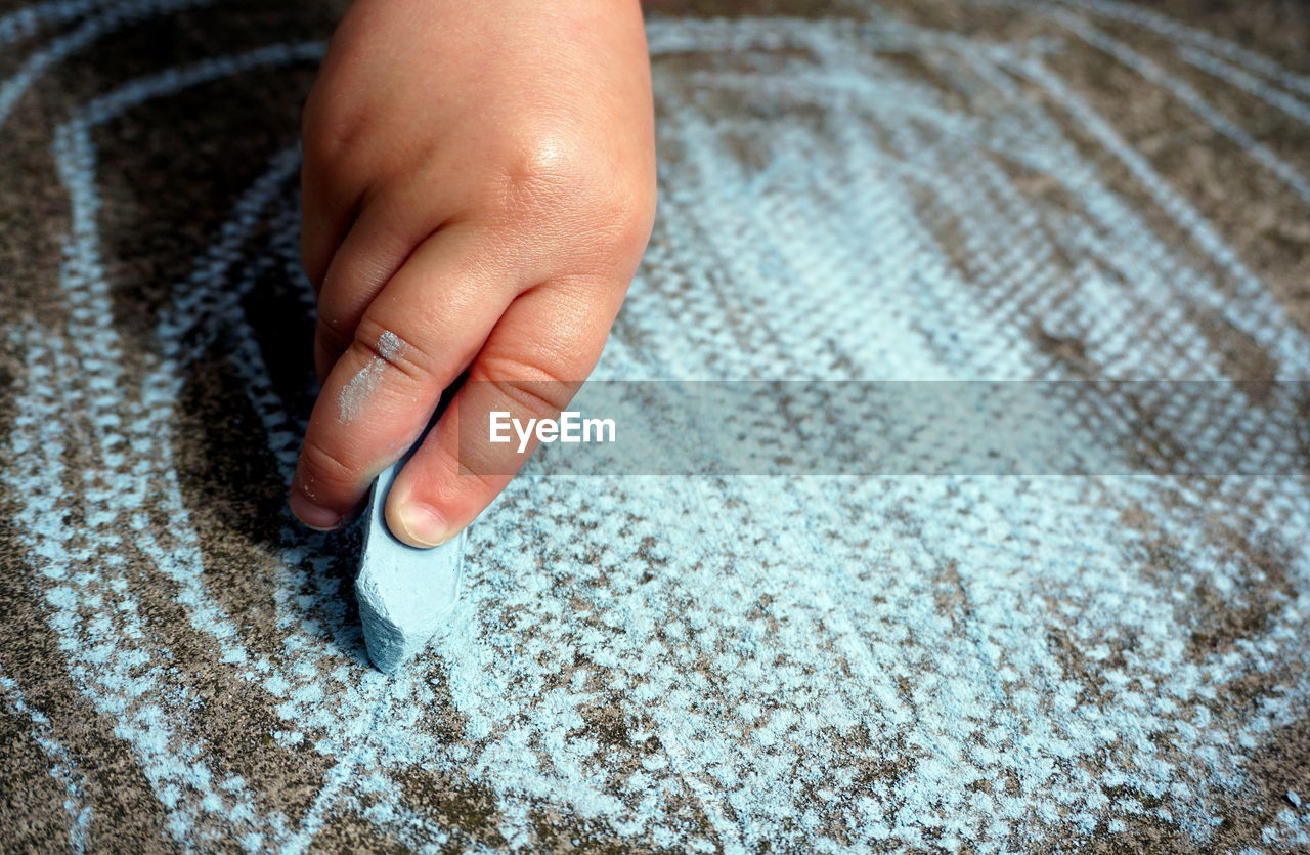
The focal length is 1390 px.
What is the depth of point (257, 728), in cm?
19.3
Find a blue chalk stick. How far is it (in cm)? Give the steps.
Position in the image: (402, 584)
Opposite edges: (397, 463), (405, 659)
Apparent span = sqrt((405 - 397)^2 + (659 - 463)^2) = 196 px
Real span: about 2.8 cm
Depth = focal length * real span / apparent span = 1390 * 2.8 / 196 = 19.9 cm
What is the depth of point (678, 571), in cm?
22.1
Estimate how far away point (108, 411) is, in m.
0.23
